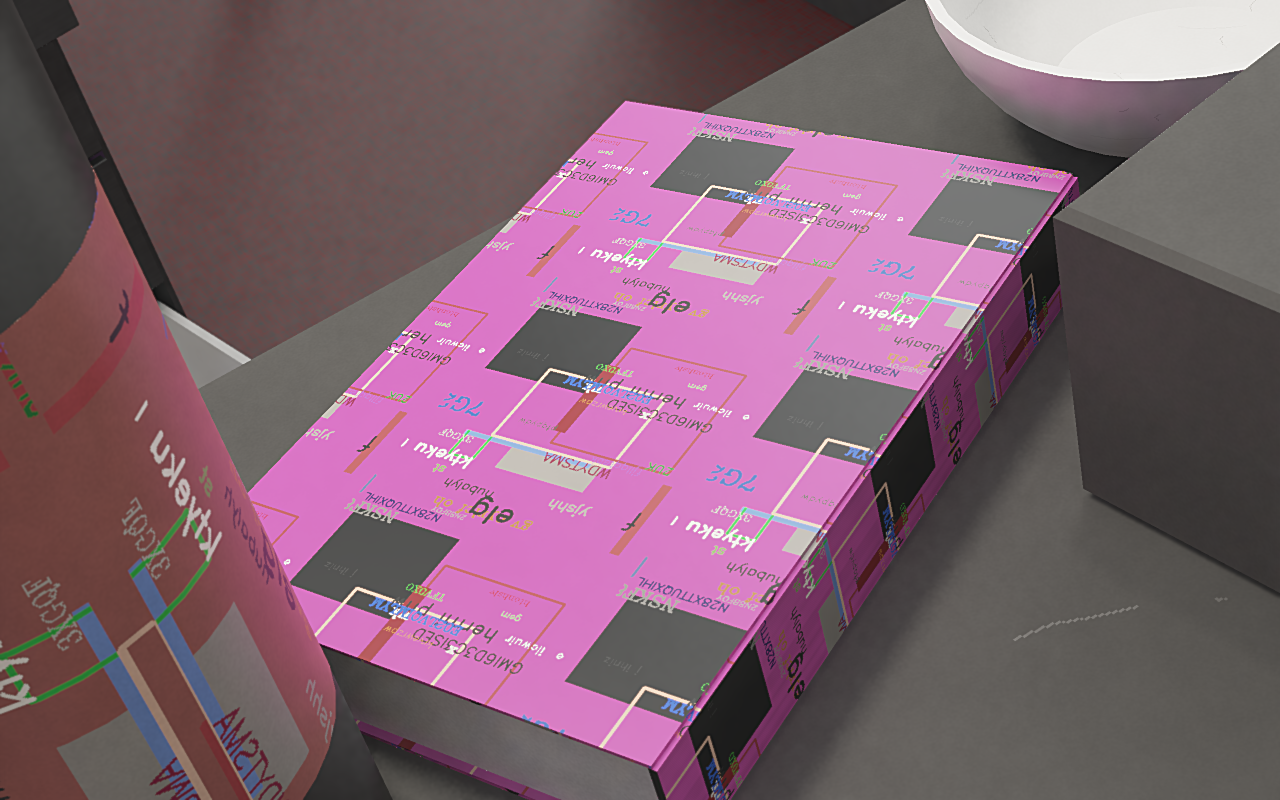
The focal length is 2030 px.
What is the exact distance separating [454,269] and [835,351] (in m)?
0.14

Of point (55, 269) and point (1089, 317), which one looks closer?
point (55, 269)

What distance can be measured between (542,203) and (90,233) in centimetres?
21.1

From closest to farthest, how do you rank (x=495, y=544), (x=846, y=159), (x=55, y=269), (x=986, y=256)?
(x=55, y=269) < (x=495, y=544) < (x=986, y=256) < (x=846, y=159)

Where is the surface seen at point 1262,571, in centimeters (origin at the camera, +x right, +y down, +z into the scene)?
(11.7, 3.2, 38.3)

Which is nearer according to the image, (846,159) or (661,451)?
(661,451)

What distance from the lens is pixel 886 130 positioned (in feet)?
1.74

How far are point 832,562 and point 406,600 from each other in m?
0.08

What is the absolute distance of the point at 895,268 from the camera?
1.446ft

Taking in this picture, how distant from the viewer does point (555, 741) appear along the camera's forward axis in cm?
36.9

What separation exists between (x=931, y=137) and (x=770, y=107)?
1.96 inches

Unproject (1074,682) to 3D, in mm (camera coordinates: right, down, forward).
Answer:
(81, 53, 379)

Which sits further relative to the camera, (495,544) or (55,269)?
(495,544)

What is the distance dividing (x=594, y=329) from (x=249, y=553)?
0.14 m

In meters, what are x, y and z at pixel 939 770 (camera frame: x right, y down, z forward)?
(0.055, 0.068, 0.371)

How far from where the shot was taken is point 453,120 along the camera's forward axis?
2.21 metres

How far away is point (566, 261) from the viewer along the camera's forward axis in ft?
1.54

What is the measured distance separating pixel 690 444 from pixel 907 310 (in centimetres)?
5.7

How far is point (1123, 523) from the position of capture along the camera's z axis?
407 millimetres

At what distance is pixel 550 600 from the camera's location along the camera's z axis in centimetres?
38.7

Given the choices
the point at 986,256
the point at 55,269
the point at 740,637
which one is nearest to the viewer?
the point at 55,269

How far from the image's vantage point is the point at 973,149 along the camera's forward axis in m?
0.52

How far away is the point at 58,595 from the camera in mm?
293
